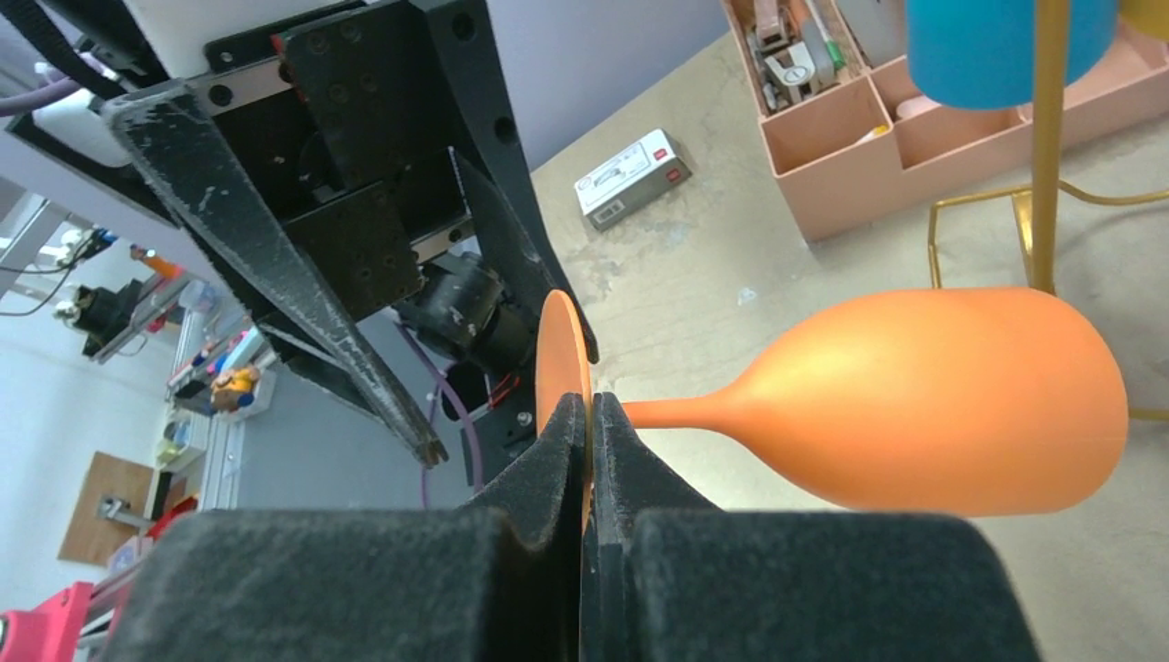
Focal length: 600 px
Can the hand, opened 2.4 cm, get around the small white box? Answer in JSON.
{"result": false}
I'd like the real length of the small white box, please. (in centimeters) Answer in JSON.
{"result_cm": 11.3}
